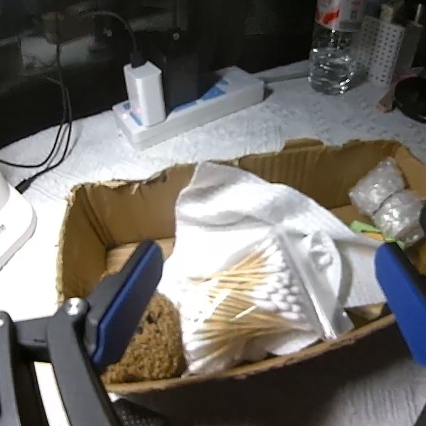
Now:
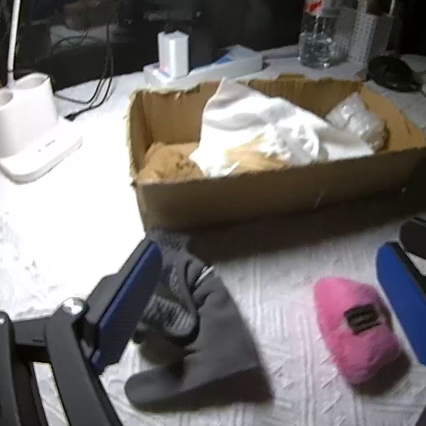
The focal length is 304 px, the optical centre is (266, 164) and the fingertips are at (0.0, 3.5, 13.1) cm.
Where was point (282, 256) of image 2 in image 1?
[285, 418]
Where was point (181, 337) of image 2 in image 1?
out of view
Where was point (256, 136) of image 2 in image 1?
[252, 255]
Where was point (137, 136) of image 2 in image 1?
[80, 251]
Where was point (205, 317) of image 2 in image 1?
out of view
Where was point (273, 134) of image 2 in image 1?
[276, 254]
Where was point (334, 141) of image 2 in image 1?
[361, 246]
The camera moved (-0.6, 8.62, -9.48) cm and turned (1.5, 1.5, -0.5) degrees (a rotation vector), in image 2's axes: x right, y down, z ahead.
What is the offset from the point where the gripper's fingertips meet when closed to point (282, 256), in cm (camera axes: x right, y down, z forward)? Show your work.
Match in image 1: (285, 418)
Lens distortion: too large to triangulate
Estimated depth: about 22.9 cm
Right of the camera: about 1.2 cm
Down from the camera: about 7.2 cm
Offset = (right, down, depth) - fingertips = (1.2, 7.2, 22.9) - (0.0, 3.5, 13.1) = (1.2, 3.7, 9.8) cm
Between the fingers? no
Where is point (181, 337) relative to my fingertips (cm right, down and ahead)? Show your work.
Match in image 1: out of view, so can't triangulate
Estimated depth: about 14.5 cm
Right of the camera: about -4.8 cm
Down from the camera: about 9.7 cm
Offset = (right, down, depth) - fingertips = (-4.8, 9.7, 14.5) - (0.0, 3.5, 13.1) = (-4.8, 6.2, 1.4) cm
Between the fingers? no
